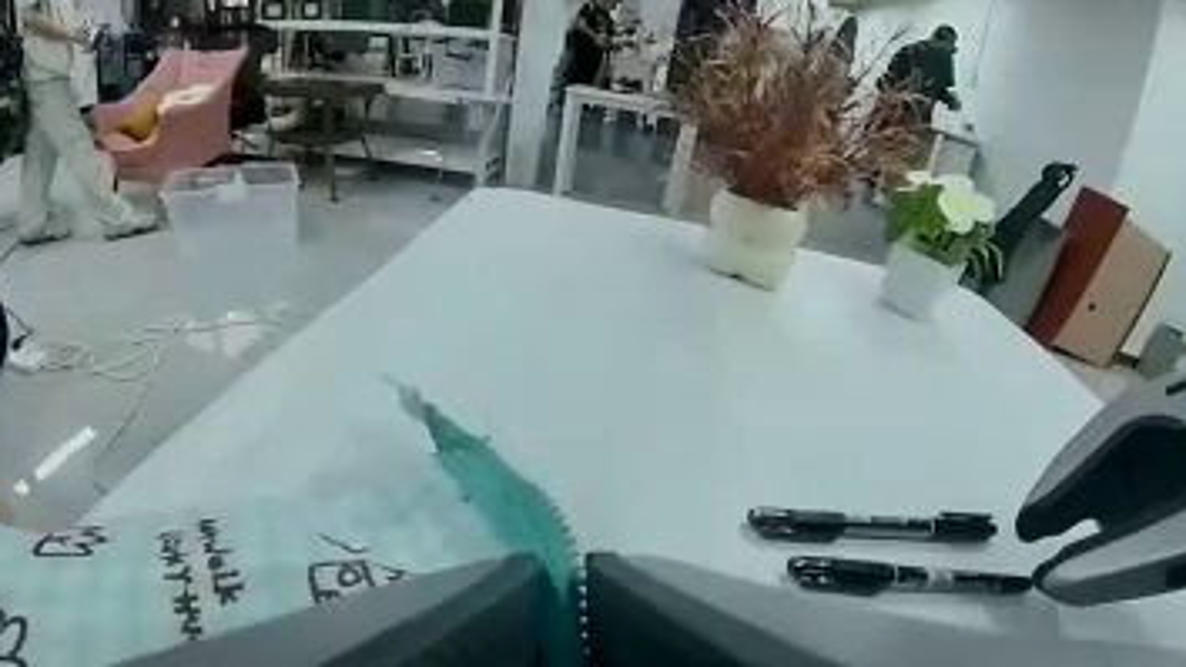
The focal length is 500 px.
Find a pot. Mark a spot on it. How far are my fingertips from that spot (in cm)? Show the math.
Where the fingertips would meet: pixel (588, 549), depth ≈ 11.0 cm
Pot: pixel (755, 239), depth ≈ 45.4 cm
Forward = object depth − fingertip depth = 45.4 − 11.0 = 34.4 cm
Right of the fingertips ≈ 18.2 cm
Down from the fingertips ≈ -12.6 cm
Total distance = √(forward² + right² + down²) = √(34.4² + 18.2² + (-12.6)²) = 40.9 cm
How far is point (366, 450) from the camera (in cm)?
22.5
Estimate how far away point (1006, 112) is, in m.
2.922
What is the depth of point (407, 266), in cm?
40.1
